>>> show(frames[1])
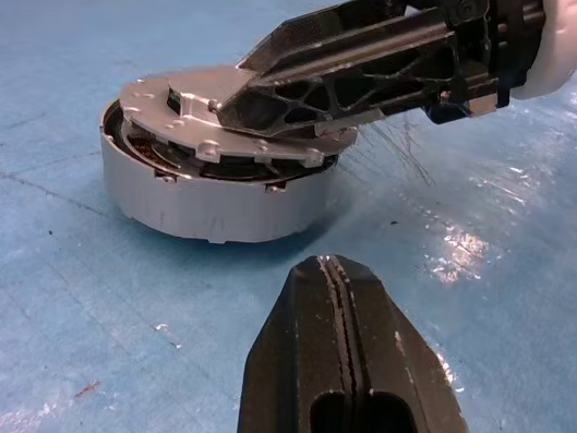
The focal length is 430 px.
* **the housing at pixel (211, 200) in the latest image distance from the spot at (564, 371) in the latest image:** 5 inches.
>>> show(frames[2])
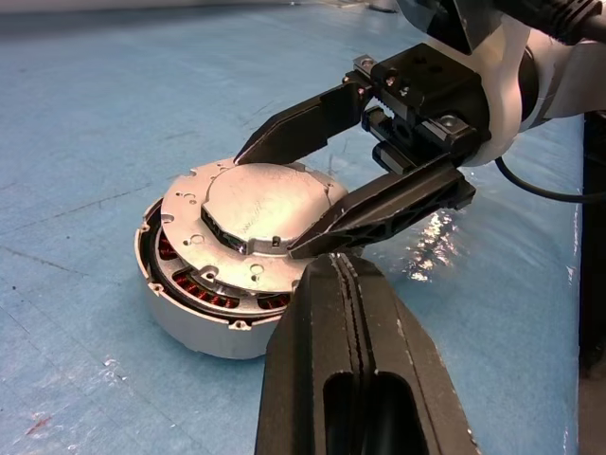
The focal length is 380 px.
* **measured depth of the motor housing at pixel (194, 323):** 5 inches.
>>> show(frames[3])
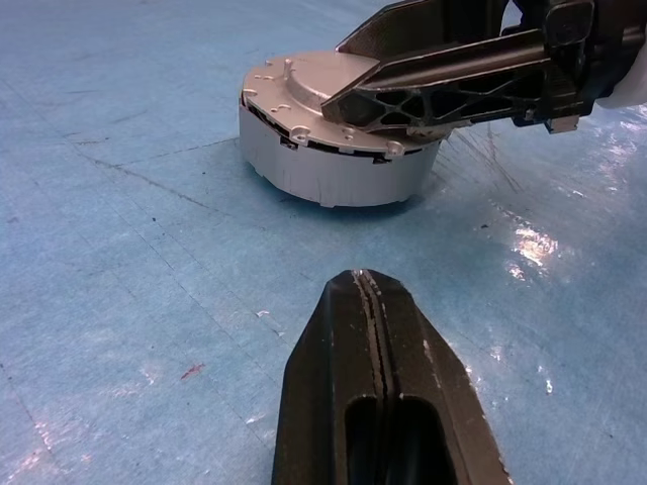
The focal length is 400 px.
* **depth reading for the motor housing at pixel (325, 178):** 6 inches.
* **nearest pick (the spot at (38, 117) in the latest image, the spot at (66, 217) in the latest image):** The spot at (66, 217) in the latest image.
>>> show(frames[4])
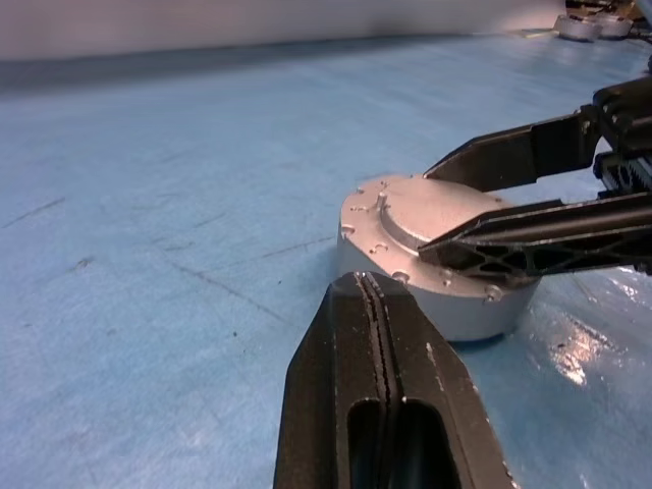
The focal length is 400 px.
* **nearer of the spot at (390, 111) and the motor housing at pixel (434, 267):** The motor housing at pixel (434, 267).
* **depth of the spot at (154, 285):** 8 inches.
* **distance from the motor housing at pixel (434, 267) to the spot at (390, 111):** 12 inches.
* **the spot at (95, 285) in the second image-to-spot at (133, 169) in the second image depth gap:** 3 inches.
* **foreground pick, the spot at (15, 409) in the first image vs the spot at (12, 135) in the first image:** The spot at (15, 409) in the first image.
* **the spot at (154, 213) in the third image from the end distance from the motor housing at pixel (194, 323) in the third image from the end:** 2 inches.
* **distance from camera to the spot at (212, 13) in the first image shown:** 15 inches.
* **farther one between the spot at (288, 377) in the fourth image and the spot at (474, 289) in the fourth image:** The spot at (474, 289) in the fourth image.
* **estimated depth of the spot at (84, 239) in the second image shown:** 8 inches.
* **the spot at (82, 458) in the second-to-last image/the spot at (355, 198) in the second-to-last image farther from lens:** The spot at (355, 198) in the second-to-last image.
